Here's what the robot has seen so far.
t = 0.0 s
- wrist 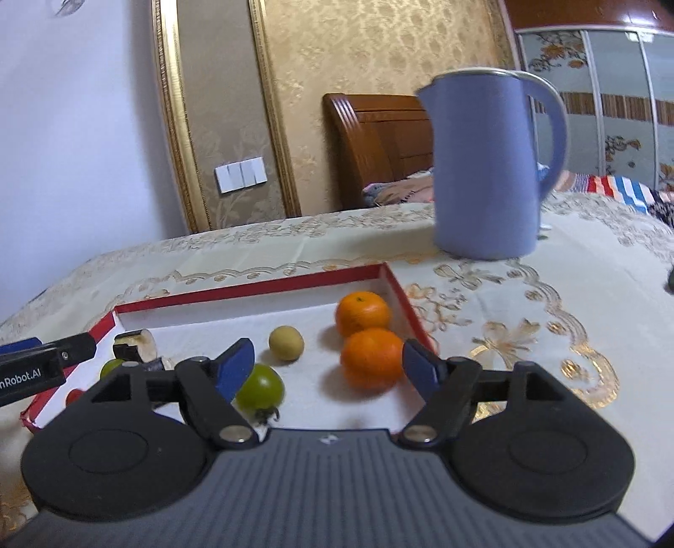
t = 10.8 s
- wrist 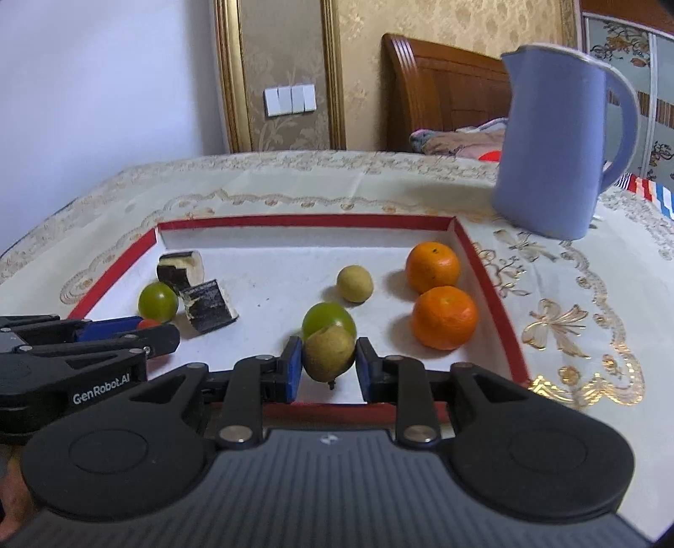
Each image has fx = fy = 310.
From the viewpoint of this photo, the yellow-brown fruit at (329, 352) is 131 millimeters away.
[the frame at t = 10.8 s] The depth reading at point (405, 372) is 88 millimeters.
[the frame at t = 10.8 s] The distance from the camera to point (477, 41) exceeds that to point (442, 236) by 883 millimeters.
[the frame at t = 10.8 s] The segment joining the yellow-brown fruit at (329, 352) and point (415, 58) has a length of 1269 millimeters.
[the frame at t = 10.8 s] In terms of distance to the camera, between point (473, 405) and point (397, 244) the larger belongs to point (397, 244).
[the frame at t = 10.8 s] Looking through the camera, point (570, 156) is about 261 millimeters away.
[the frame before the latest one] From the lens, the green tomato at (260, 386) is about 178 millimeters away.
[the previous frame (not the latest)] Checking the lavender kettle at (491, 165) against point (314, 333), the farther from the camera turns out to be the lavender kettle at (491, 165).
